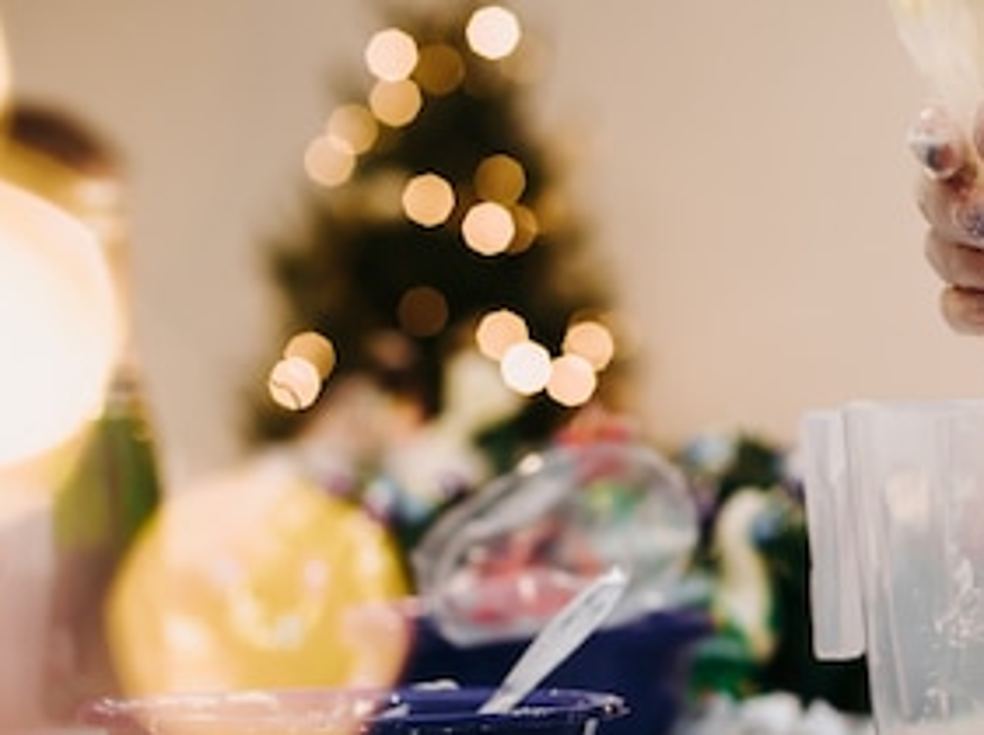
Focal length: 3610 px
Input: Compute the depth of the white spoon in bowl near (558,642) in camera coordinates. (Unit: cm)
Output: 118.0
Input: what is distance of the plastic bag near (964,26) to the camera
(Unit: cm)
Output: 115.7
